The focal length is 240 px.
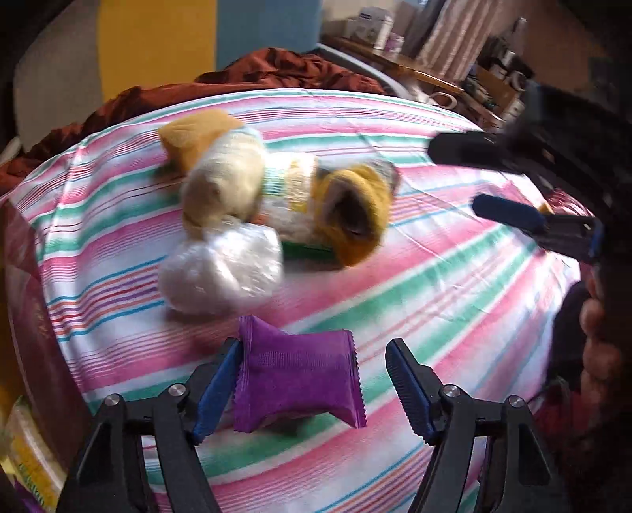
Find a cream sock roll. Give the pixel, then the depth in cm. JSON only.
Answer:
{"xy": [225, 182], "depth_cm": 11.5}

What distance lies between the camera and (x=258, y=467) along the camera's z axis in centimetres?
9.6

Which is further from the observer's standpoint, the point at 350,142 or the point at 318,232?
the point at 350,142

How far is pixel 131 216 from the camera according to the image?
14.5 centimetres

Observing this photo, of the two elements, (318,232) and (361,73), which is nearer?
(318,232)

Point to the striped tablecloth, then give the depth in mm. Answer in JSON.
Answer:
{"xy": [435, 284], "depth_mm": 178}

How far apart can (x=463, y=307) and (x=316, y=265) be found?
12.7 cm

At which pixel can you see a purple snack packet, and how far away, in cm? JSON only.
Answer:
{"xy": [296, 379], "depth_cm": 9.8}

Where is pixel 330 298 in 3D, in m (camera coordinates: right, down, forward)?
(0.010, 0.014, 0.153)

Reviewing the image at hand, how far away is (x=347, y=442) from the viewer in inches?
4.42

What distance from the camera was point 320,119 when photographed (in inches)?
10.27

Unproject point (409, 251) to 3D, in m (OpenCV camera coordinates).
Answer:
(0.078, -0.021, 0.189)

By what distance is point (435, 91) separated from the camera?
29.92 inches

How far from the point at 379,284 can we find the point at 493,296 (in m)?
0.129

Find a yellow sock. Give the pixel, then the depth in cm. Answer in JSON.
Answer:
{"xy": [360, 217], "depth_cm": 14.1}

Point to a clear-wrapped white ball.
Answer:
(221, 272)

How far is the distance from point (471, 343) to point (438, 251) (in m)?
0.086

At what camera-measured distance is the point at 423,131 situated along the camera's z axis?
0.323m

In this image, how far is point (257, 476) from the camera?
0.305 ft

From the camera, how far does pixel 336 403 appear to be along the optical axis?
0.094m

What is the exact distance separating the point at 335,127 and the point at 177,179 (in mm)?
196

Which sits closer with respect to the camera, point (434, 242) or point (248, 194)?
point (248, 194)
